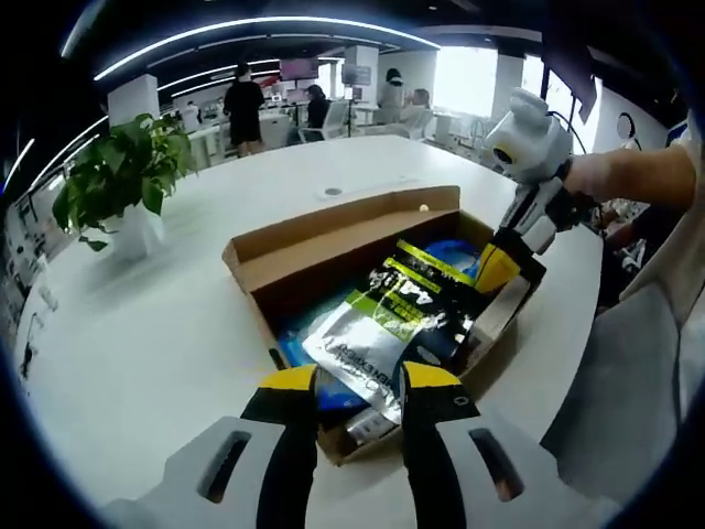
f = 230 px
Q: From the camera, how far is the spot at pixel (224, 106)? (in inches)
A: 72.6 in.
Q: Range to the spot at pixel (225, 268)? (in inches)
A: 13.1 in.
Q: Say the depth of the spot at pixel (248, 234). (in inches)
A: 12.2 in.
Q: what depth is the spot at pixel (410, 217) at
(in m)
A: 0.334 m.
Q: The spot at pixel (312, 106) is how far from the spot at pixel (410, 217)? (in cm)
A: 274.0 cm.
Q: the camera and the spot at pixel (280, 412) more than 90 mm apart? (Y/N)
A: N.
